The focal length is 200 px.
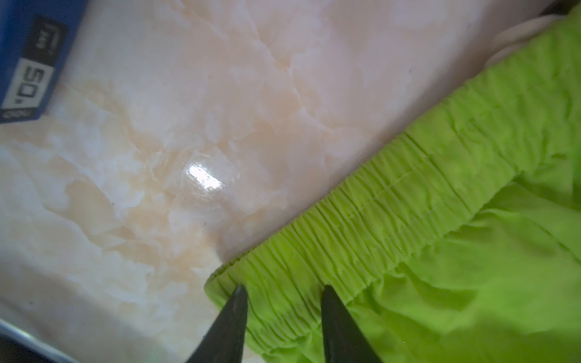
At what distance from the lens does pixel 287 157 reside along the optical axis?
99mm

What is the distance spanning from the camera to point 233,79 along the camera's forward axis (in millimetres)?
88

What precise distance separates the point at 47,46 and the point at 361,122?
0.410ft

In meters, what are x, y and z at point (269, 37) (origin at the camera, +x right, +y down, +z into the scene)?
(-0.006, -0.055, 0.084)

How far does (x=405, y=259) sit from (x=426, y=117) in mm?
60

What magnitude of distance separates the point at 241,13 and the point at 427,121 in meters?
0.087

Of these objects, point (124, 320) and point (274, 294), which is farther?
point (124, 320)

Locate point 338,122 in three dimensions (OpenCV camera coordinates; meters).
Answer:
(0.025, -0.025, 0.094)

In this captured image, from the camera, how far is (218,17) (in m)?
0.081

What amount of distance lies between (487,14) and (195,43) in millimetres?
120

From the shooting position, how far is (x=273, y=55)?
86 millimetres

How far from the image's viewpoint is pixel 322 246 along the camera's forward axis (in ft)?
0.310

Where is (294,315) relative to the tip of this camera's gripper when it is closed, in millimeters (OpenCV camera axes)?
(6, 9, 2)

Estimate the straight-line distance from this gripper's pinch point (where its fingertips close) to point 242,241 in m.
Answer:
0.035

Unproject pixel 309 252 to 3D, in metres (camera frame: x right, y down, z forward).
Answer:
(0.012, 0.031, 0.095)

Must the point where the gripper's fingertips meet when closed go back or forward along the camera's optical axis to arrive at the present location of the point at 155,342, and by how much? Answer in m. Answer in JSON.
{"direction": "forward", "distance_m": 0.039}

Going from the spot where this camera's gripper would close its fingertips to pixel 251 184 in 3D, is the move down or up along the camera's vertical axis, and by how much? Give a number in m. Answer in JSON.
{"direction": "up", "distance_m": 0.049}

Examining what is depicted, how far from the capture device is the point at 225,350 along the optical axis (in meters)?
0.062

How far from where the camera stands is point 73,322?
127 mm

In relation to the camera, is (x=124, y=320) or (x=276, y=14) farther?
(x=124, y=320)

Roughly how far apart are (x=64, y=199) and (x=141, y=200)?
0.038 m

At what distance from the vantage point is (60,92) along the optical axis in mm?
88

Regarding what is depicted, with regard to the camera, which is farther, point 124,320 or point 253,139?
point 124,320

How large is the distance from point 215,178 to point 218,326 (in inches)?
2.30

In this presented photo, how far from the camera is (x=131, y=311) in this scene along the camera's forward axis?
0.409 feet
